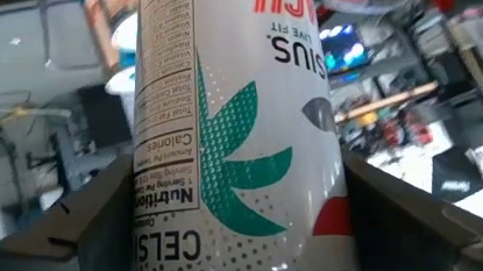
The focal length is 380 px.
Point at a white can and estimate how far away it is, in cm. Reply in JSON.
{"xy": [244, 247], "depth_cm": 7.2}
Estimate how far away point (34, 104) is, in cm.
274.9
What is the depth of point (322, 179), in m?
0.082
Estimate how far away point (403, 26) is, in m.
3.367
